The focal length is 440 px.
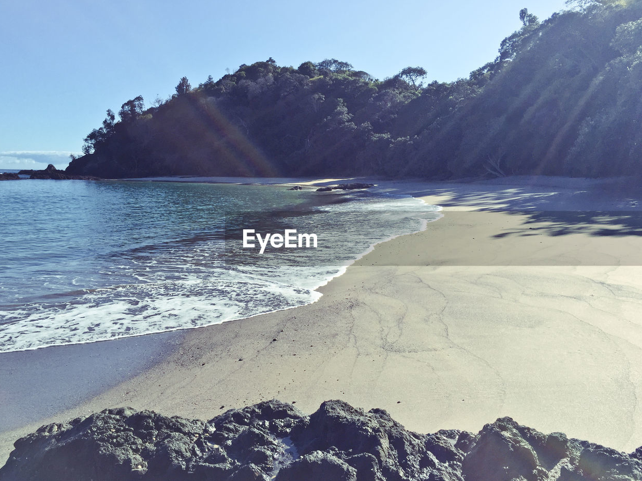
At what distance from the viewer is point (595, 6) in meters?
26.9

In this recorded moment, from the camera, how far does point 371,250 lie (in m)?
8.70

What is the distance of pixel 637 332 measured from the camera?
375 cm

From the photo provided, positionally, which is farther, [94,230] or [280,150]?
[280,150]

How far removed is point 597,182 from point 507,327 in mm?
17687

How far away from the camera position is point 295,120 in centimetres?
6390

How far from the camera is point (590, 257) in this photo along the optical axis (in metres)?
6.80

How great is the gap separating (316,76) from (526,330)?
73.5 metres

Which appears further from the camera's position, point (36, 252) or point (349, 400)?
point (36, 252)

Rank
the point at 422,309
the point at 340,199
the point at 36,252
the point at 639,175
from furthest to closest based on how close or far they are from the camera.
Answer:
the point at 340,199 > the point at 639,175 > the point at 36,252 > the point at 422,309

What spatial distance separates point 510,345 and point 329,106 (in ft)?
205

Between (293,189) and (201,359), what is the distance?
1295 inches

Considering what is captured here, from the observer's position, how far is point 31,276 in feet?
24.3

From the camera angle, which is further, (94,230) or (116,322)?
(94,230)

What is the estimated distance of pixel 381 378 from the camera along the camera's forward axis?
3.22 m

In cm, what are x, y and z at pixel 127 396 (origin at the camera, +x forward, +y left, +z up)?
(324, 142, -114)

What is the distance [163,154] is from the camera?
69183 mm

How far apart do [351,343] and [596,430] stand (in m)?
1.97

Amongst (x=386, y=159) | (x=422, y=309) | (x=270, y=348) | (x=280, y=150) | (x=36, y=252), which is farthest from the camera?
(x=280, y=150)

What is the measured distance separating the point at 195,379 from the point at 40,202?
2931 cm

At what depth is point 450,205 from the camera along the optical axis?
17.0 meters

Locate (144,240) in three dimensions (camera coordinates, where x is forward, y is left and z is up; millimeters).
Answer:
(11388, 4539, 4)

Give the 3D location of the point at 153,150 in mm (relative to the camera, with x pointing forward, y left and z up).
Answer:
(70318, 26668, 14437)
